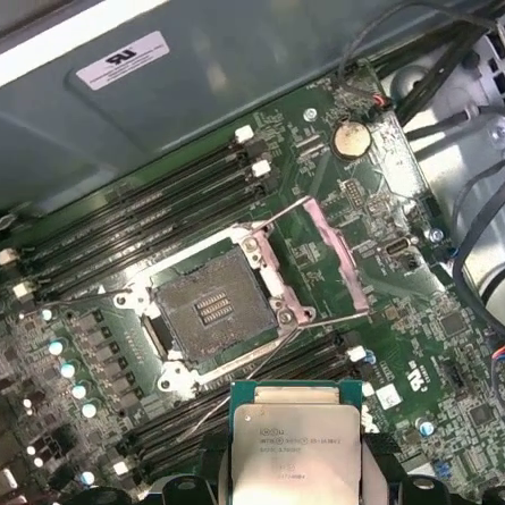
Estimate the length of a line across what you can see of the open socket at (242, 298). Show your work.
Real size: about 7.8 cm
Opposite edges: (211, 235), (269, 354)
Apparent size = sqrt((269 - 211)^2 + (354 - 235)^2) = 132 px
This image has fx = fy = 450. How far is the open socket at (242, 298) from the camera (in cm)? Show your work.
Depth = focal length * real size / apparent size = 450 * 7.8 / 132 = 26.6 cm
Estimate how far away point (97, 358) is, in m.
0.266
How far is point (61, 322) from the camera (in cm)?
26.6
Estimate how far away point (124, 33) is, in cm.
13.4
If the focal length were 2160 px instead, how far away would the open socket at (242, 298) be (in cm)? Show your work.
Depth = focal length * real size / apparent size = 2160 * 7.8 / 132 = 127.6 cm
